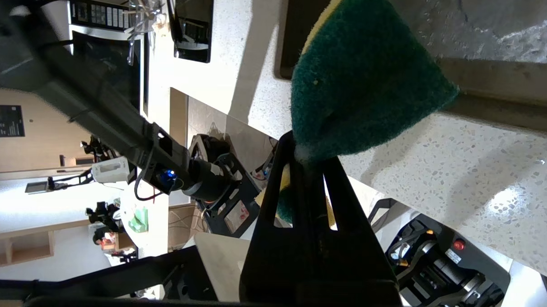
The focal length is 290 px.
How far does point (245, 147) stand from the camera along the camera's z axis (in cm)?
237.4

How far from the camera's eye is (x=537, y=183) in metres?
0.210

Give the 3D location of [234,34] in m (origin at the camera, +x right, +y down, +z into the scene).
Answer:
(-0.083, -0.257, 0.621)

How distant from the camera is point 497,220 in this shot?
0.233m

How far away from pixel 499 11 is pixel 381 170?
0.295 m

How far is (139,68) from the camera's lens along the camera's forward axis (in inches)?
50.04

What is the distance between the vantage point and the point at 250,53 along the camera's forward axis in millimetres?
565

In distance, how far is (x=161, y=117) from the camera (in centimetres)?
126.3

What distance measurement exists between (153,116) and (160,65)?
0.272 m

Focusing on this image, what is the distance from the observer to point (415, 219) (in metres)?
0.970

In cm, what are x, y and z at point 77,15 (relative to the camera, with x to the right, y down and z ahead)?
(-73.9, -52.2, 108.4)

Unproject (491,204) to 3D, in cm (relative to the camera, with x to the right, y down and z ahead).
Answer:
(18.1, 4.2, 23.5)

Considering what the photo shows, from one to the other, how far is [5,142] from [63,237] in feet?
7.364

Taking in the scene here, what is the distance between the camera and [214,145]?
2.529 m

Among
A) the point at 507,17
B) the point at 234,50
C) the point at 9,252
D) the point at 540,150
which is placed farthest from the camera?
the point at 9,252

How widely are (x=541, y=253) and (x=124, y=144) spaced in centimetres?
53.0

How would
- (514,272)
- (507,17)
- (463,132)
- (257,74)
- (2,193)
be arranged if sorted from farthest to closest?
(2,193)
(514,272)
(257,74)
(507,17)
(463,132)

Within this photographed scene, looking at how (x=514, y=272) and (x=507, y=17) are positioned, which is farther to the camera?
(x=514, y=272)

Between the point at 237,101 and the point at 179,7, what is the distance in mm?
496

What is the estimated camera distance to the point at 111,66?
1.216 m

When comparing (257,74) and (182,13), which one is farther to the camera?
(182,13)

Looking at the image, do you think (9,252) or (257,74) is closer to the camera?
(257,74)

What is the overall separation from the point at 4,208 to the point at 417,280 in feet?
11.231
